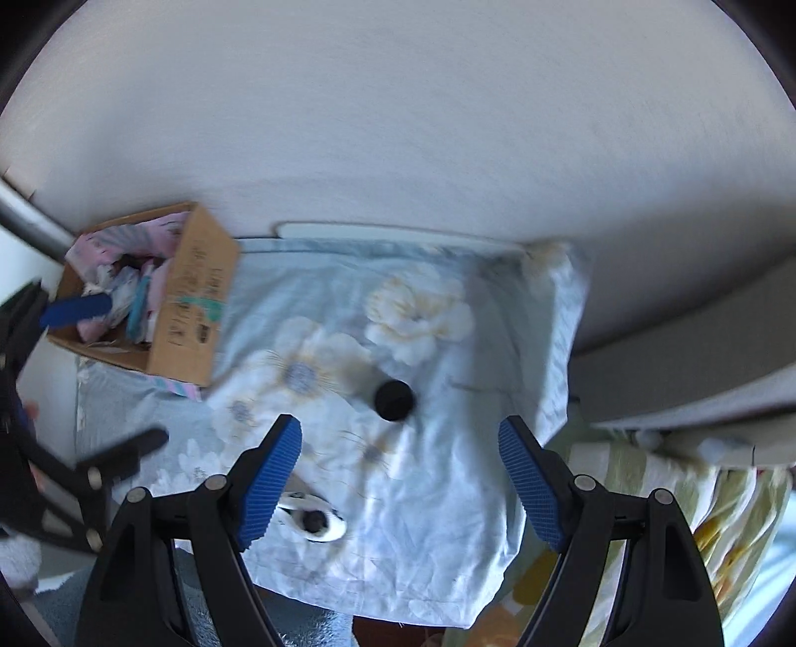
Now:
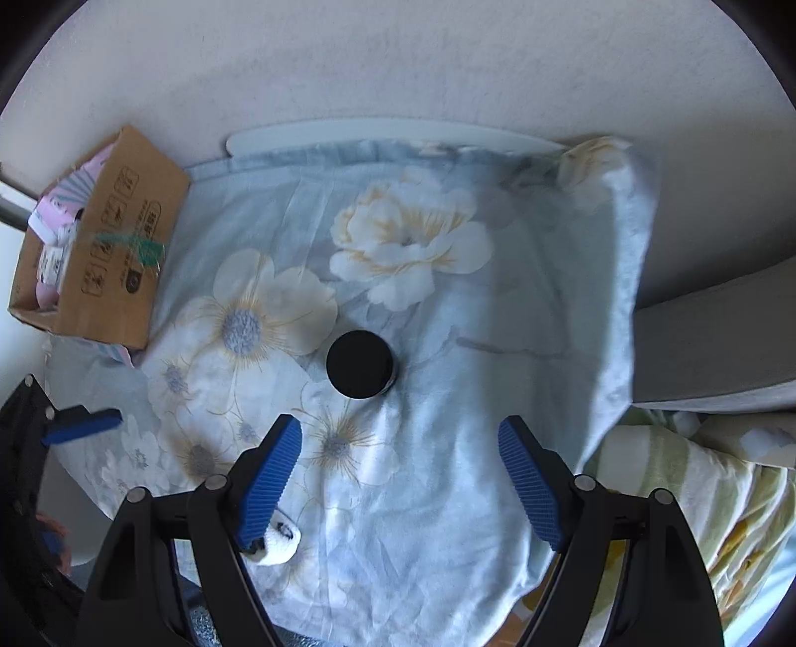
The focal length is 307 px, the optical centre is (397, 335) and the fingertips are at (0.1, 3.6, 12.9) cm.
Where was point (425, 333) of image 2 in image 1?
[430, 379]
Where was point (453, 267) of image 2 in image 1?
[449, 336]
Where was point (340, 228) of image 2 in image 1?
[371, 306]
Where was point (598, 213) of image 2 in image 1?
[543, 299]
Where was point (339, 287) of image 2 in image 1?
[373, 349]
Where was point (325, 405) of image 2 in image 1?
[365, 427]
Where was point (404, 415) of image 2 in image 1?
[419, 432]
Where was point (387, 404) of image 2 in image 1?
[407, 425]
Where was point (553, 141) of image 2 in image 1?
[520, 245]
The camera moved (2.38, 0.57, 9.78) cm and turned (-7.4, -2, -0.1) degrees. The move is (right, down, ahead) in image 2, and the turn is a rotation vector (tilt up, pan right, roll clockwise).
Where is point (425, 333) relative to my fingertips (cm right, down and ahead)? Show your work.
In image 1: (430, 379)
Lens distortion: too large to triangulate
Depth by eye: about 17.3 cm
Right of the camera = (x - centre x) * depth / focal length = (425 - 397) * 17.3 / 307 = 1.6 cm
Down from the camera = (y - centre y) * depth / focal length = (333 - 335) * 17.3 / 307 = -0.1 cm
Offset = (right, down, depth) - fingertips = (1.6, -0.1, 17.3) - (0.1, 3.6, 12.9) = (1.5, -3.7, 4.4) cm
If I closed now, would that point be between the fingertips? no
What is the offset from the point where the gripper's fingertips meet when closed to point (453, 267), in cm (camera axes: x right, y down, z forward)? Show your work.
In image 1: (449, 336)
Lens distortion: too large to triangulate
Depth by eye: about 17.6 cm
Right of the camera: about 3.3 cm
Down from the camera: about -4.1 cm
Offset = (right, down, depth) - fingertips = (3.3, -4.1, 17.6) - (0.1, 3.6, 12.9) = (3.2, -7.7, 4.7) cm
If I closed now, would that point be between the fingertips? no
